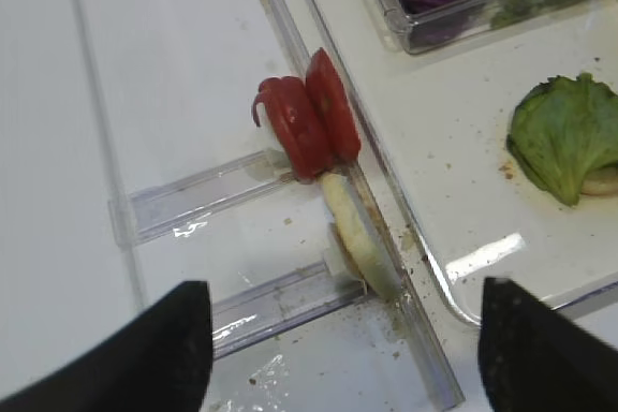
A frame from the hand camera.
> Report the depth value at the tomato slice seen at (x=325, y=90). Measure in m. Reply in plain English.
The tomato slice seen at (x=325, y=90) lies at roughly 0.36 m from the camera.
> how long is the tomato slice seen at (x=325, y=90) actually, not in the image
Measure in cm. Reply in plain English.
The real-world length of the tomato slice seen at (x=325, y=90) comes to approximately 8 cm.
